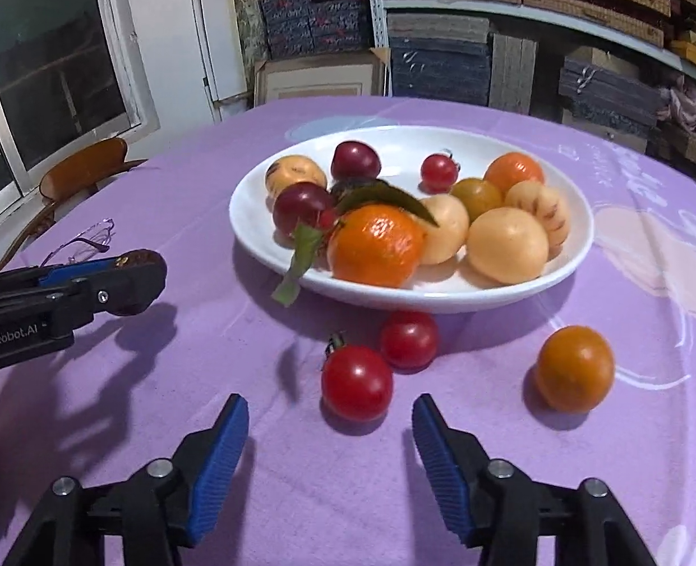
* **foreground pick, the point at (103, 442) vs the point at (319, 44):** The point at (103, 442)
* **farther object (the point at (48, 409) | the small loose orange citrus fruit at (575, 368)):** The point at (48, 409)
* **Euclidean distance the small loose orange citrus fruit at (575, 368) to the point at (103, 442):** 0.226 metres
